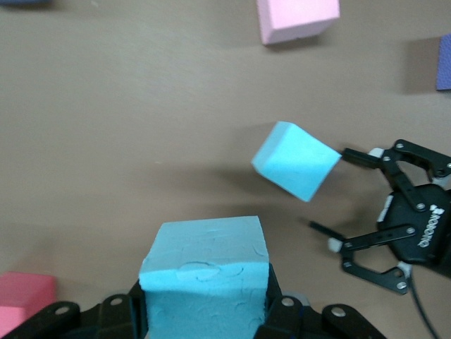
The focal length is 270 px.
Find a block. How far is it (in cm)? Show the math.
Pixel: (204, 273)
Edge pixels: (139, 277), (268, 277)
Span in pixels = 268 - 139 = 129 px
Physical span ≈ 5.8 cm
Distance from the camera = focal length · physical span / span in pixels = 270 · 5.8 / 129 = 12.1 cm
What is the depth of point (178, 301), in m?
0.124
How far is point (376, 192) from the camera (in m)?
0.346
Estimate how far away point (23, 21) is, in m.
0.288
